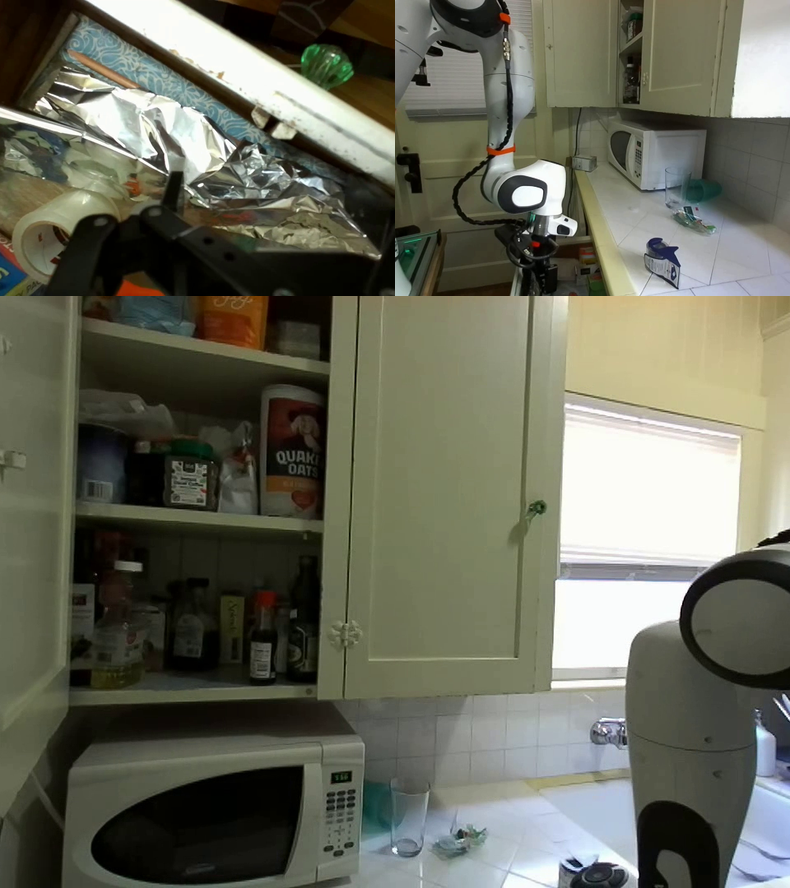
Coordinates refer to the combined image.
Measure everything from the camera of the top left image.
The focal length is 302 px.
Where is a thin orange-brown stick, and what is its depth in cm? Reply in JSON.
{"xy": [104, 70], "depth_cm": 23.6}
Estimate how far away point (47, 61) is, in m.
0.242
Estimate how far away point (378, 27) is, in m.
0.841
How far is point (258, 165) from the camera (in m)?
0.214
